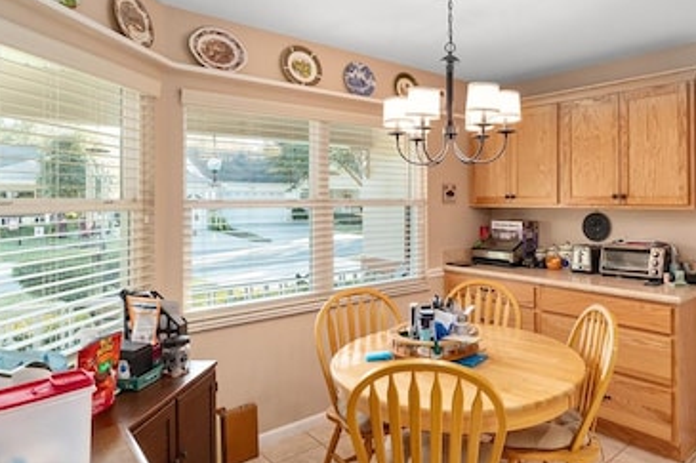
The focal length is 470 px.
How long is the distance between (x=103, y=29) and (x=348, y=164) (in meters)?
1.63

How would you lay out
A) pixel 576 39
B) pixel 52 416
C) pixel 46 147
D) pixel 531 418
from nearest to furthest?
pixel 52 416
pixel 531 418
pixel 46 147
pixel 576 39

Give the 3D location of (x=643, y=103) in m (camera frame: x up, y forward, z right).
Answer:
(0.83, 2.70, 1.93)

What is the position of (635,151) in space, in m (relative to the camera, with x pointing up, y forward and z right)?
(0.53, 2.77, 1.91)

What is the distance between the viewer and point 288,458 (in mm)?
2868

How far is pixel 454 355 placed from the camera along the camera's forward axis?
2064 millimetres

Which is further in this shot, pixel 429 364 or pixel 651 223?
pixel 651 223

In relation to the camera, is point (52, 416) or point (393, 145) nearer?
point (52, 416)

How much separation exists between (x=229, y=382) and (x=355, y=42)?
222 cm

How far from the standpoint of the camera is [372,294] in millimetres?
2807

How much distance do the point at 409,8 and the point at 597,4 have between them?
101 centimetres

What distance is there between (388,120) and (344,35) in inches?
42.1

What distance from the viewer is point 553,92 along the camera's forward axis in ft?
11.2

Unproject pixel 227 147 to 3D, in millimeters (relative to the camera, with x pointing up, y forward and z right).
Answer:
(503, 2883, -661)

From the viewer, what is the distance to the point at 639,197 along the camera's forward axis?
2.77 m

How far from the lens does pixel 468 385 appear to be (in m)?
1.75

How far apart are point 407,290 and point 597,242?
1.51 m

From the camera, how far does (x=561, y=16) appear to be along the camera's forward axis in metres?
2.39

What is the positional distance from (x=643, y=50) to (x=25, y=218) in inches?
138

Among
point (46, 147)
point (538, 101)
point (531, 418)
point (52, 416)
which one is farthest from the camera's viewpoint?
point (538, 101)

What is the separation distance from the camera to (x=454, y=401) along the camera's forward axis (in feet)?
4.71

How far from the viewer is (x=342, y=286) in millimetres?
3357
